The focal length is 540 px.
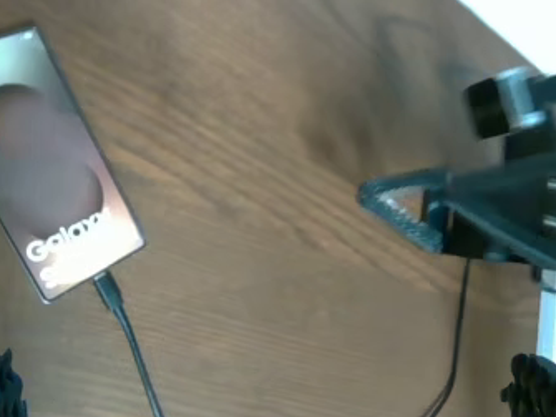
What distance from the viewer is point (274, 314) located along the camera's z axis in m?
0.453

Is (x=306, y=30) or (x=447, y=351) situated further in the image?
(x=447, y=351)

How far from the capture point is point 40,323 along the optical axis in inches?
13.54

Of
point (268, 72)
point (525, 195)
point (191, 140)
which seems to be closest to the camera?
point (525, 195)

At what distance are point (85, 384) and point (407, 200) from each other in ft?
0.849

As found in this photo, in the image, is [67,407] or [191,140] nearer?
[67,407]

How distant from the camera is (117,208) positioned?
1.213 feet

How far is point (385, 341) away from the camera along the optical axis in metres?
0.530

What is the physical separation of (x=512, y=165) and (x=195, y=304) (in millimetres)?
242

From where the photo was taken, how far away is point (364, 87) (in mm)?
537

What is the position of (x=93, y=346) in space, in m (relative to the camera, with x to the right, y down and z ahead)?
(-0.123, 0.092, 0.362)

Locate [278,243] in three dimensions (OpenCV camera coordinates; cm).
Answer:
(0.0, 2.9, 45.9)

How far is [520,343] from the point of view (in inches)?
26.51

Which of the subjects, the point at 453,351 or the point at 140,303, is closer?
the point at 140,303

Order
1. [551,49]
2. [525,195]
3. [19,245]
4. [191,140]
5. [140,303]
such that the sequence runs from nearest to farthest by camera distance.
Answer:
[525,195] → [19,245] → [140,303] → [191,140] → [551,49]

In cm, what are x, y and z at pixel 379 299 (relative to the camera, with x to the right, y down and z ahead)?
(9.8, 8.9, 52.8)

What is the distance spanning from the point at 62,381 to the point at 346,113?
33.5cm

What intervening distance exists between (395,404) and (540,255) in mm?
297

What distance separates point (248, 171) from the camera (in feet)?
1.466

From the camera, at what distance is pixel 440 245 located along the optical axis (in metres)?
0.390

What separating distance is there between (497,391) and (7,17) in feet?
2.038

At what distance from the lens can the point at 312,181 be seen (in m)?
0.487

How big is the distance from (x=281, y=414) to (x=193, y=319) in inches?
4.61
